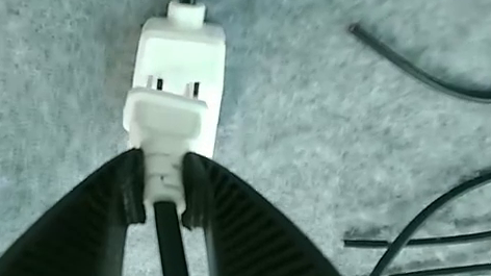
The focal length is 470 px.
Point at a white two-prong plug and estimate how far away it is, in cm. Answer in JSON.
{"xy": [174, 99], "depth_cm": 13.4}
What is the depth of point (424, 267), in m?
0.208
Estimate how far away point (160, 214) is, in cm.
11.2
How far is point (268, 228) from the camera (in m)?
0.096
